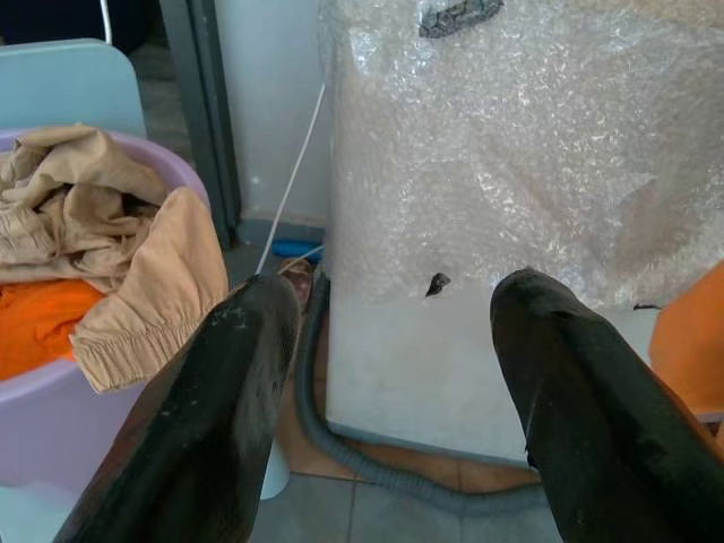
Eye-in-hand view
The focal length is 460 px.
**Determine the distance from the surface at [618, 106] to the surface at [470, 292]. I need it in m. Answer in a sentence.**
The Euclidean distance from the surface at [618, 106] to the surface at [470, 292] measures 0.188 m.

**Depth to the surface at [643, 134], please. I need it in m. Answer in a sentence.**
The surface at [643, 134] sits 0.322 m from the camera.

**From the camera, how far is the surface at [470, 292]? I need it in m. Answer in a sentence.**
By my estimate, the surface at [470, 292] is 0.421 m from the camera.

